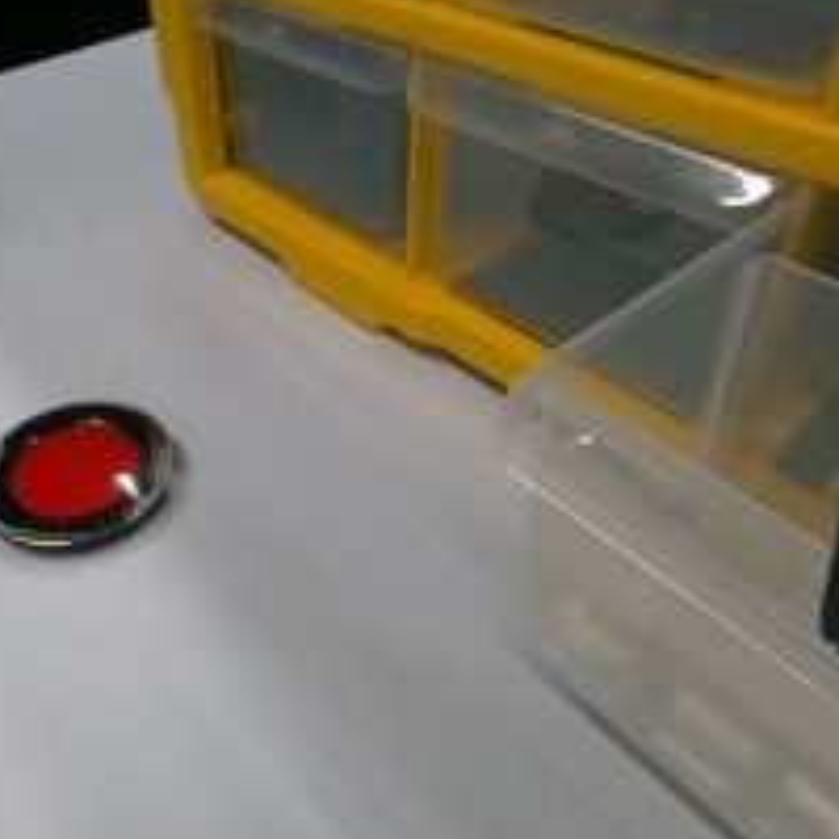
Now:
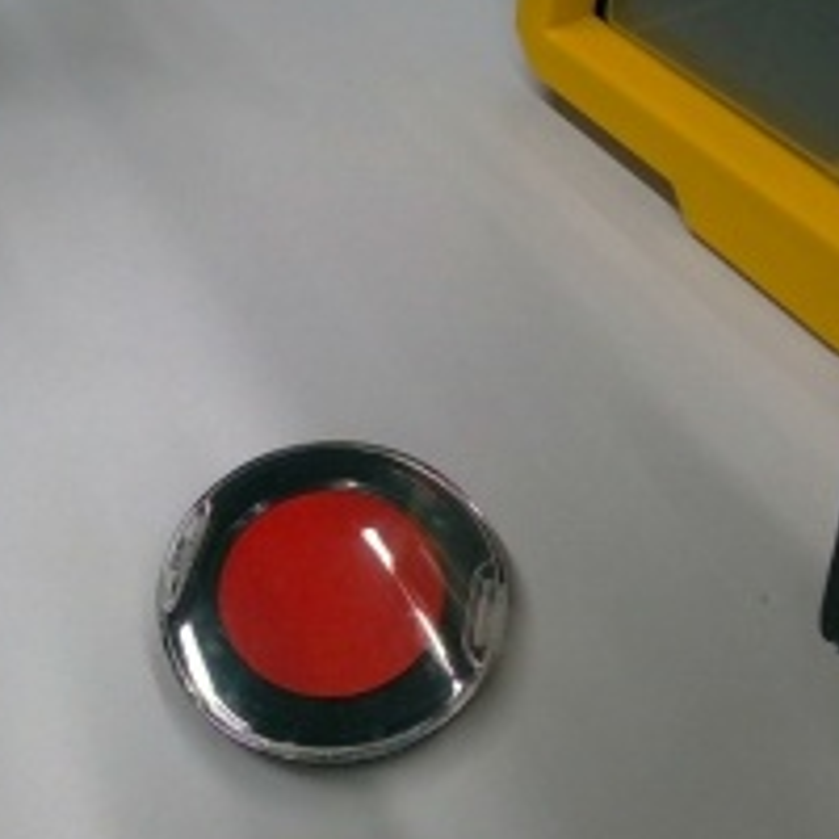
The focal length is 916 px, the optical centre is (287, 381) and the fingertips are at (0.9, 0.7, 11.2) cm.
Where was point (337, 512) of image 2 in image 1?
[79, 435]
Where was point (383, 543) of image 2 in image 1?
[106, 446]
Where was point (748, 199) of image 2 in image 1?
[312, 254]
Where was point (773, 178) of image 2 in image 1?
[323, 241]
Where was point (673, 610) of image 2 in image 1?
[272, 456]
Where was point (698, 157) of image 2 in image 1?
[290, 239]
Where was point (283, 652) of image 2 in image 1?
[49, 501]
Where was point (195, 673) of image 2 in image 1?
out of view
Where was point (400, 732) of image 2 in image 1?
[113, 524]
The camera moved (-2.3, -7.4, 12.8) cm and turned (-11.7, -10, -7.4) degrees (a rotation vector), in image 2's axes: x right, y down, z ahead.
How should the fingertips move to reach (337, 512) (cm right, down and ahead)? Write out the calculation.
In image 1: (79, 435)
Lens distortion: small
With the camera's turn undone = (79, 435) rotated by (11.7, 10, 7.4) degrees = (248, 231)
Shift in y = 231 - 512 = -281 px
Pixels from centre = 231 - 381 = -150 px
Depth = (focal length * move down - pixels from centre * move ahead) / shift = (916 * (-7.4) - (-150) * 12.8) / (-281) = (-6778.4 - (-1920)) / (-281) = -4858.4 / (-281) = 17.3 cm
Right of the camera = (x - centre x) * depth / focal length = (337 - 287) * 17.3 / 916 = 0.9 cm
Down from the camera = (y - centre y) * depth / focal length = (512 - 381) * 17.3 / 916 = 2.5 cm
Offset = (right, down, depth) - fingertips = (0.9, 2.5, 17.3) - (0.9, 0.7, 11.2) = (0.0, 1.8, 6.1) cm
Is that point where the fingertips would close? no
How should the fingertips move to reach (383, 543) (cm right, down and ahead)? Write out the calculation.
In image 1: (106, 446)
Lens distortion: small
With the camera's turn undone = (106, 446) rotated by (11.7, 10, 7.4) degrees = (273, 245)
Shift in y = 245 - 543 = -298 px
Pixels from centre = 245 - 381 = -136 px
Depth = (focal length * move down - pixels from centre * move ahead) / shift = (916 * (-7.4) - (-136) * 12.8) / (-298) = (-6778.4 - (-1740.8)) / (-298) = -5037.6 / (-298) = 16.9 cm
Right of the camera = (x - centre x) * depth / focal length = (383 - 287) * 16.9 / 916 = 1.8 cm
Down from the camera = (y - centre y) * depth / focal length = (543 - 381) * 16.9 / 916 = 3.0 cm
Offset = (right, down, depth) - fingertips = (1.8, 3.0, 16.9) - (0.9, 0.7, 11.2) = (0.9, 2.3, 5.7) cm
Is that point where the fingertips would close? no
